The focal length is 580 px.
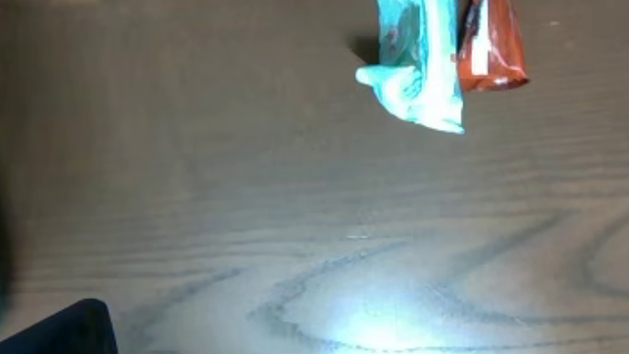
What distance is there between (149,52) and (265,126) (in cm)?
8.6

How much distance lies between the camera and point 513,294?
1.258 ft

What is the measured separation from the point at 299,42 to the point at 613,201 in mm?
237

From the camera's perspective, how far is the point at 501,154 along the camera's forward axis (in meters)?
0.376

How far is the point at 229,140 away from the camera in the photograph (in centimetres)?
38.1

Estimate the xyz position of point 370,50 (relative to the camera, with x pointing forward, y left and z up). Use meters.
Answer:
(0.373, -0.037, 0.082)

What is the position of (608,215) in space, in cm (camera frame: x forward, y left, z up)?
(37.7, -20.0, -2.7)

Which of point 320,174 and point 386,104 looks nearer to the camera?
point 386,104

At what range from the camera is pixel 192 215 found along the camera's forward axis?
0.386 m

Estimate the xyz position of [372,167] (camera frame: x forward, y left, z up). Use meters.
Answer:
(0.380, -0.039, 0.007)

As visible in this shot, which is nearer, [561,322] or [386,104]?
[386,104]

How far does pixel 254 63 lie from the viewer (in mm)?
377

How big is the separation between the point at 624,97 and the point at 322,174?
0.211 m

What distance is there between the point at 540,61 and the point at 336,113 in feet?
0.462

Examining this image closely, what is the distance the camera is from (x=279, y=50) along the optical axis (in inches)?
14.78

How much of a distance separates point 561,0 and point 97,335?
361 mm

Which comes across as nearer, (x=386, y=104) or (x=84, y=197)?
(x=386, y=104)

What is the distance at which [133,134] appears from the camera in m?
0.383

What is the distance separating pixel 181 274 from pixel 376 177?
13.9cm

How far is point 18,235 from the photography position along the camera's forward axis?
390 mm

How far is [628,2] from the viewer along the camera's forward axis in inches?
14.35
